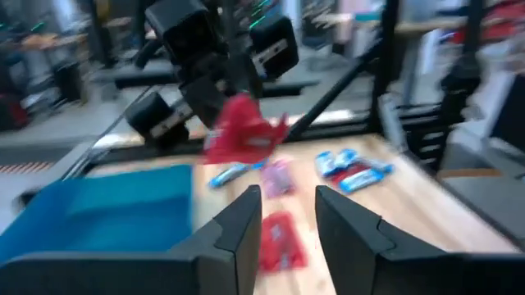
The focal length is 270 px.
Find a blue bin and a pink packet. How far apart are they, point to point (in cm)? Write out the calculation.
Blue bin: pixel (123, 212), depth ≈ 48.4 cm
Pink packet: pixel (277, 181), depth ≈ 54.1 cm
Offset in the image plane ≈ 29.0 cm
Depth offset = 54.1 − 48.4 = 5.7 cm
Straight-line distance = √(offset in the image plane² + depth offset²) = √(29.0² + 5.7²) = 29.6 cm
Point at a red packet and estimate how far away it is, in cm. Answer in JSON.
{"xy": [281, 251], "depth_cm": 38.2}
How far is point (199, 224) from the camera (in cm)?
45.1
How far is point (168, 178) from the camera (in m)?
0.502
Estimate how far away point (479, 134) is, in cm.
244.0
